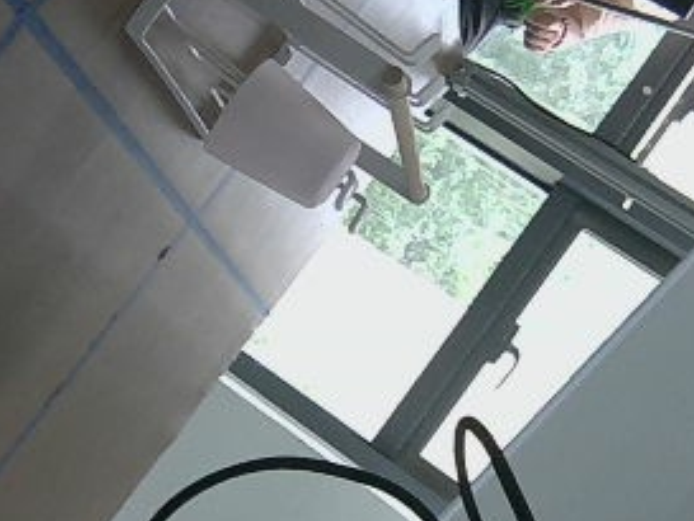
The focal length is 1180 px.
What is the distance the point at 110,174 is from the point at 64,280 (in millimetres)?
100

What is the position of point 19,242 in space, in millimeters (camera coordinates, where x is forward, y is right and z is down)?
(810, -224, -12)

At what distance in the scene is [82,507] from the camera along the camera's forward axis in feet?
4.146

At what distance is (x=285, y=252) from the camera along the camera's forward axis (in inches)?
52.68

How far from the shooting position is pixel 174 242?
3.429 ft

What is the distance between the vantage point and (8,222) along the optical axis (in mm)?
781

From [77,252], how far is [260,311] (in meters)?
0.520

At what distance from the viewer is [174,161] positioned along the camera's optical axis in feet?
3.102

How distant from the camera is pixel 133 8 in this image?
0.761 metres

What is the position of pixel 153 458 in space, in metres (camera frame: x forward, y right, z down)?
(1.376, -0.225, 0.232)

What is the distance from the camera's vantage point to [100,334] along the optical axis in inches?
40.36

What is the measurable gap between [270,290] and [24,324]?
1.690ft

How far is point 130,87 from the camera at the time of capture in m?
0.816

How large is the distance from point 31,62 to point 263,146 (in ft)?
0.493

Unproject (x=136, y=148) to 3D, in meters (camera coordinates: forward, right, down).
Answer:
(0.877, -0.156, -0.082)

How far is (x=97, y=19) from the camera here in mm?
732
